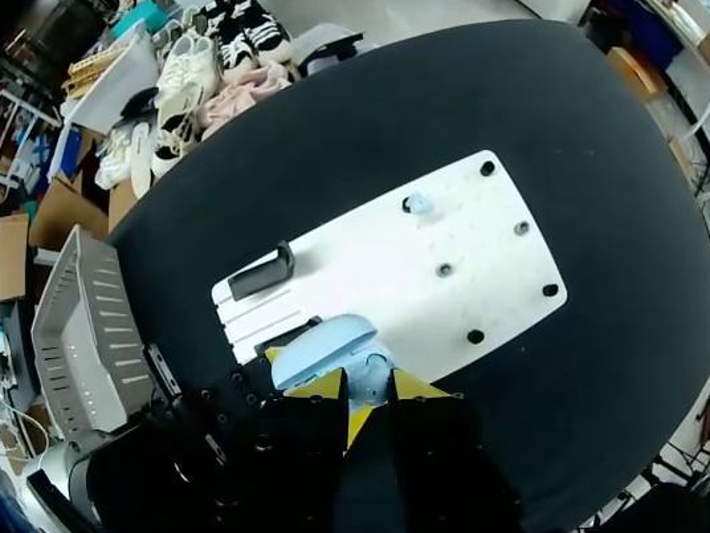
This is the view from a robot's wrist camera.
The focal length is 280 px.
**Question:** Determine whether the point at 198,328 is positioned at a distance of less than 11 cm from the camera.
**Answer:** nope

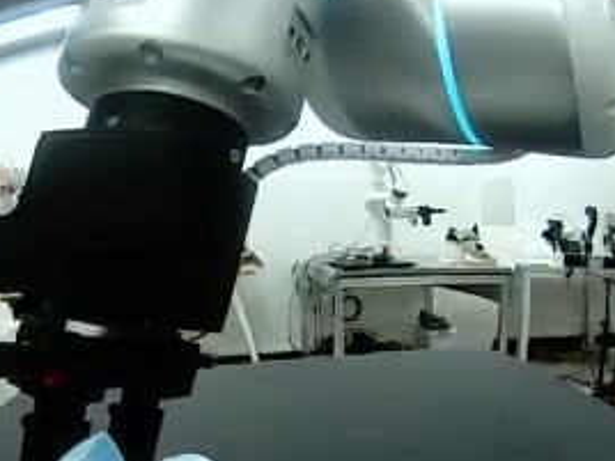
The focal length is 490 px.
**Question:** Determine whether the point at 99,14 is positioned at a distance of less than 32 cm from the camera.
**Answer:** yep

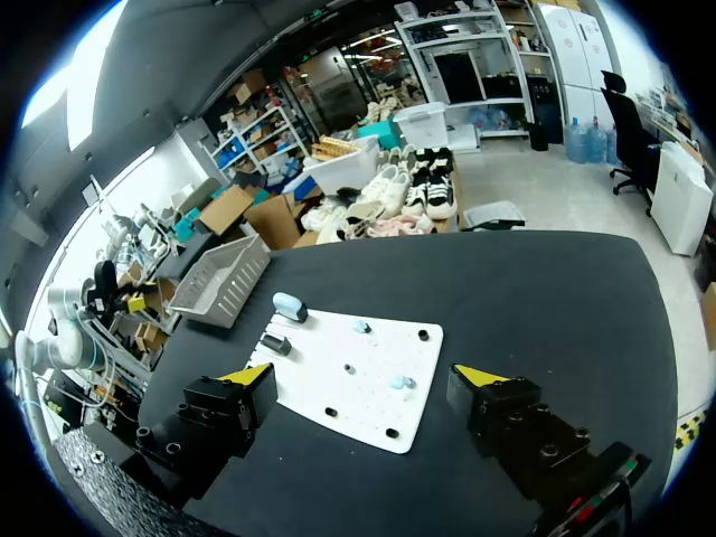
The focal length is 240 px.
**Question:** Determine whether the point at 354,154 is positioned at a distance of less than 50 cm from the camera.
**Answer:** nope

